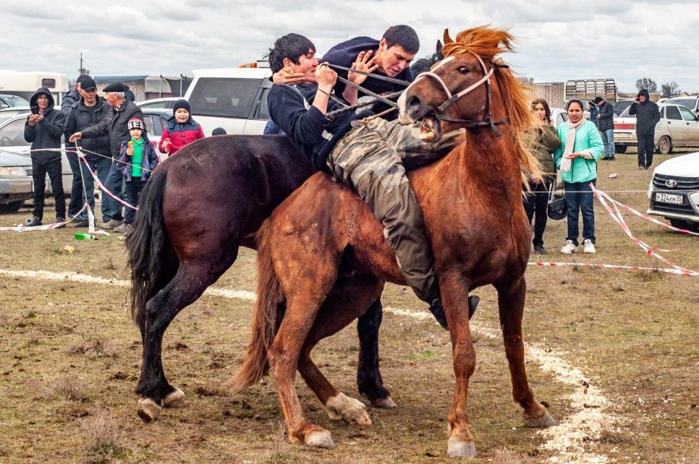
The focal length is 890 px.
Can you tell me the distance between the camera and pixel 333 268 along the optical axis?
17.4 feet

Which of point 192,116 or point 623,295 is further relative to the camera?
point 192,116

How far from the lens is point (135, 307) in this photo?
5.94m

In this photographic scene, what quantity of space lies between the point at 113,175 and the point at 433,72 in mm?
10116

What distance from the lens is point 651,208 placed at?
1467 centimetres

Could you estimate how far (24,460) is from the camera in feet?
15.5

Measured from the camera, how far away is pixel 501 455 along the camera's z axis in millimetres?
4711

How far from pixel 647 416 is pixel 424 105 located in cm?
248

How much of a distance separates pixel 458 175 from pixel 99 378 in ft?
10.4

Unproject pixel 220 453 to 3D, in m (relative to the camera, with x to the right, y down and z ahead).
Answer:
(-0.71, 1.22, 4.89)

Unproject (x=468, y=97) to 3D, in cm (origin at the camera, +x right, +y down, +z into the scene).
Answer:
(61, -69, 459)

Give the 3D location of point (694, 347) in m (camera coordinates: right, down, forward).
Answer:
(2.74, 0.92, 7.08)

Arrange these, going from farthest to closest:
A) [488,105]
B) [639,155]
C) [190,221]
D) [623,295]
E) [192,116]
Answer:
[639,155] → [192,116] → [623,295] → [190,221] → [488,105]

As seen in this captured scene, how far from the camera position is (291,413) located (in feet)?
17.0

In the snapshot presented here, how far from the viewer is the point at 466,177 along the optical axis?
4.81m

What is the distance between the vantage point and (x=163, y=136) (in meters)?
12.9

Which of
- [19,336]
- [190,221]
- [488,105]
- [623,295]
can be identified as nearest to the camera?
[488,105]

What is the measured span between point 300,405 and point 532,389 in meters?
1.71

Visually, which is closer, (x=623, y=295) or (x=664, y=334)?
(x=664, y=334)

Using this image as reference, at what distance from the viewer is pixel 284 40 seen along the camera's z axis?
18.3ft

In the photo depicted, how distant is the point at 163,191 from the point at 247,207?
1.79 feet

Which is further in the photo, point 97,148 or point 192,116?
point 192,116

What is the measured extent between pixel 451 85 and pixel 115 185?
10382 mm
